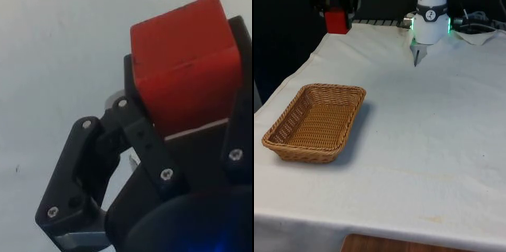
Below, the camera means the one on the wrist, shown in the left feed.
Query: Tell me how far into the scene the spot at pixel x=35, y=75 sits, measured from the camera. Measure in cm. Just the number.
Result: 56.2
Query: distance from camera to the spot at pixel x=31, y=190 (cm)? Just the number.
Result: 70.3
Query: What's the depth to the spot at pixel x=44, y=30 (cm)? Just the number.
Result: 52.1
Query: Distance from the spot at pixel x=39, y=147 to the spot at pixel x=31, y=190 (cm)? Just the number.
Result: 9.0
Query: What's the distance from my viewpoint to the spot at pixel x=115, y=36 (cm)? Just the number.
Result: 53.0
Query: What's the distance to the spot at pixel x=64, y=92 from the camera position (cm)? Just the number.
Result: 58.1
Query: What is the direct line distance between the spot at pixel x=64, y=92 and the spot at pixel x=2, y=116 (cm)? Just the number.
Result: 8.7
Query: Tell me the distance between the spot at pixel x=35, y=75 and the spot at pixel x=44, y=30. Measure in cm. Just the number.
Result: 6.2
